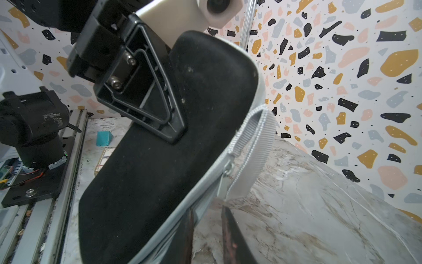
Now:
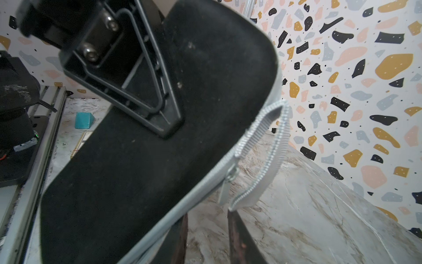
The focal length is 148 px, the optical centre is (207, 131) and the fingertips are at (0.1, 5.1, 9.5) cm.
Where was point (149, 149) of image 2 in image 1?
[161, 153]
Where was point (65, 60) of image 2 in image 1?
[98, 90]
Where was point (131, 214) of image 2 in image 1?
[149, 207]
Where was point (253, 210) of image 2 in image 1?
[263, 215]
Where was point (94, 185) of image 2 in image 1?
[119, 187]
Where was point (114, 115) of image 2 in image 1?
[134, 129]
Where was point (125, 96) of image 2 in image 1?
[142, 114]
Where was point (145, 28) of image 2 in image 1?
[155, 61]
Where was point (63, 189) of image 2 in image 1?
[96, 192]
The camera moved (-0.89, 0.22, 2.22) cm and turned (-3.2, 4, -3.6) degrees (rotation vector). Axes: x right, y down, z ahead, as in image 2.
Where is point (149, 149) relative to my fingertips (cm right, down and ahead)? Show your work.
Same point in image 1: (161, 153)
Lens distortion: small
Corrected for the turn = (161, 153) rotated by (3.2, -4, 3.6) degrees = (149, 142)
Shift in y = 142 - 149 = -7 px, too small to triangulate
Depth ≈ 8.0 cm
Right of the camera = (x - centre x) * depth / focal length = (149 - 207) * 8.0 / 148 = -3.1 cm
Down from the camera = (y - centre y) * depth / focal length = (149 - 131) * 8.0 / 148 = 1.0 cm
Offset = (right, down, depth) - fingertips = (-3.1, 1.0, 8.0) - (0.1, 5.1, 9.5) = (-3.2, -4.1, -1.5) cm
Is that point where the fingertips would close? no
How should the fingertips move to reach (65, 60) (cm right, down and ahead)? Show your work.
Same point in image 1: (98, 90)
Lens distortion: small
Corrected for the turn = (98, 90) rotated by (3.2, -4, 3.6) degrees = (82, 71)
Shift in x = 82 - 65 = 17 px
Pixels from centre = 82 - 207 = -125 px
Depth = (focal length * move right - pixels from centre * move ahead) / shift = (148 * (-0.89) - (-125) * 2.22) / 17 = (-131.72 - (-277.5)) / 17 = 145.78 / 17 = 8.6 cm
Right of the camera ≈ -8.3 cm
Down from the camera ≈ -3.8 cm
Offset = (right, down, depth) - fingertips = (-8.3, -3.8, 8.6) - (0.1, 5.1, 9.5) = (-8.4, -8.9, -0.9) cm
Is that point where the fingertips would close? no
